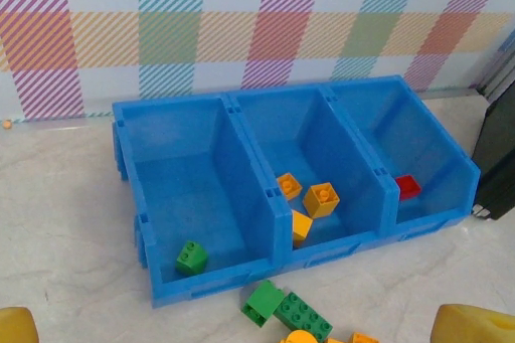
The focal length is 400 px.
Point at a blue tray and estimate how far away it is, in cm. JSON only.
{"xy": [200, 157], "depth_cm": 60.1}
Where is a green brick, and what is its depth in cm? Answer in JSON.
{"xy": [263, 302], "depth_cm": 45.6}
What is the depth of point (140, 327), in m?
0.445
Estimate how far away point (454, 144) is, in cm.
56.3
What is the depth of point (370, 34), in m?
0.682
